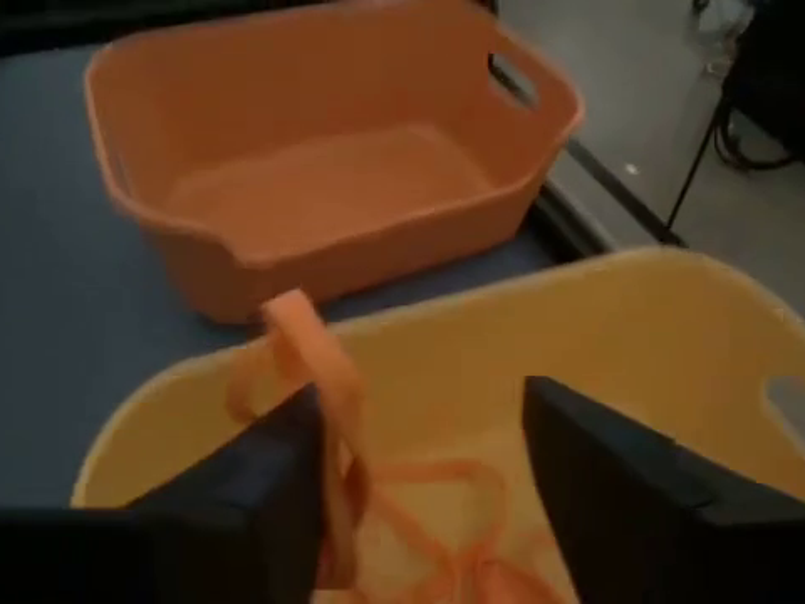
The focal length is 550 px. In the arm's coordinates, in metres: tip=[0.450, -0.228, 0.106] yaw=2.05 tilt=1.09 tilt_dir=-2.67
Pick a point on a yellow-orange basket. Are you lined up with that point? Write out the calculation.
Yellow-orange basket: at (649, 351)
Spot straight below the gripper: (407, 560)
Gap right in the picture ≈ 0.090 m
Gap up in the picture ≈ 0.062 m
Picture right, in the arm's axes = (cos(yaw), sin(yaw)) = (cos(2.05), sin(2.05)) = (-0.461, 0.887)
Picture up, in the arm's axes = (-sin(yaw), cos(yaw)) = (-0.887, -0.461)
Move = gap right × picture right + gap up × picture up = 0.090 × (-0.461, 0.887) + 0.062 × (-0.887, -0.461) = (-0.096, 0.051) m
Goal = tip + move = (0.450, -0.228) + (-0.096, 0.051) = (0.354, -0.177) m
Distance to move = √((-0.096)² + 0.051²) = 0.109 m
Lined up (within 0.02 m)? 0.109 ≥ 0.02, so no
